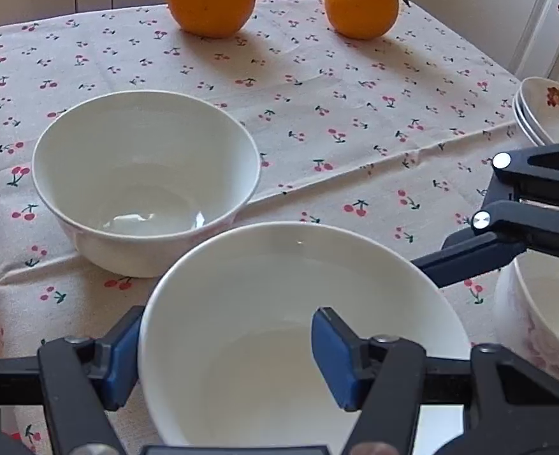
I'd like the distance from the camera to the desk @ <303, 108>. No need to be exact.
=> 365 millimetres
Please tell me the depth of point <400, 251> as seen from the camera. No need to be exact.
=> 283 millimetres
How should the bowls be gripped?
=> Gently
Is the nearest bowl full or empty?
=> Empty
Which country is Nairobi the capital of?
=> Nairobi is the capital of Kenya.
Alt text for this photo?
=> A dark gripper reaches over white bowls on a cherry-patterned tablecloth, with orange fruit behind.
